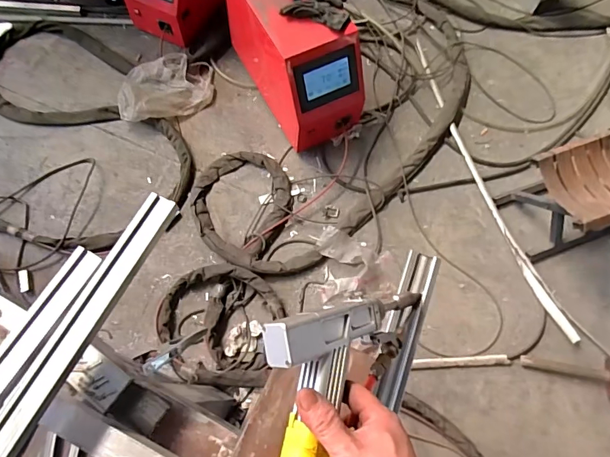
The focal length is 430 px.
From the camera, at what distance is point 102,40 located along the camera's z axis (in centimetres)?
165.6

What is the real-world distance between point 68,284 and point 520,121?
5.191 ft

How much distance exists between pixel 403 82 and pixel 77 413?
150.2 centimetres

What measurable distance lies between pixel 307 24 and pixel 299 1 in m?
0.08

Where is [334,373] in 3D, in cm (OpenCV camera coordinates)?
(2.6, 13.3, 39.7)

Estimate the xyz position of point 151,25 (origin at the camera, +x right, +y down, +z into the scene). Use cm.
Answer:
(-59.2, -78.3, 162.3)

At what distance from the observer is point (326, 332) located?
0.40 metres

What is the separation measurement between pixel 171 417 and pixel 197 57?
4.586 ft

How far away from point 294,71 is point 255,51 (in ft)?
1.11

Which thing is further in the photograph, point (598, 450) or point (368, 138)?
point (368, 138)

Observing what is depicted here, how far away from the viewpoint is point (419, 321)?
1.754 feet

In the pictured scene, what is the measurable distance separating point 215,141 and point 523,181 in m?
1.05

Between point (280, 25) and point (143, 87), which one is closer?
point (280, 25)

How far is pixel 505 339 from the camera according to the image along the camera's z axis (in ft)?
4.24

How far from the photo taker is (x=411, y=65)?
65.18 inches

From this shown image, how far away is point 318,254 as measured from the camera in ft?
4.53

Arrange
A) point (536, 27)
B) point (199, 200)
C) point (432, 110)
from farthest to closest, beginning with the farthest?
1. point (536, 27)
2. point (432, 110)
3. point (199, 200)

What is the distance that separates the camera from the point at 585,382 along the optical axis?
1.24 metres

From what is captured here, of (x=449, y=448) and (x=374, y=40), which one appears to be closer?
(x=449, y=448)

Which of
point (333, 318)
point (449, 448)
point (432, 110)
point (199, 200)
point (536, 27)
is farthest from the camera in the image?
point (536, 27)

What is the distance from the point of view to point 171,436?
0.63 m

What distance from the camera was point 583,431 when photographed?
47.18 inches

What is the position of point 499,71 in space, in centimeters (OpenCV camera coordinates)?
(72.9, -59.3, 166.7)
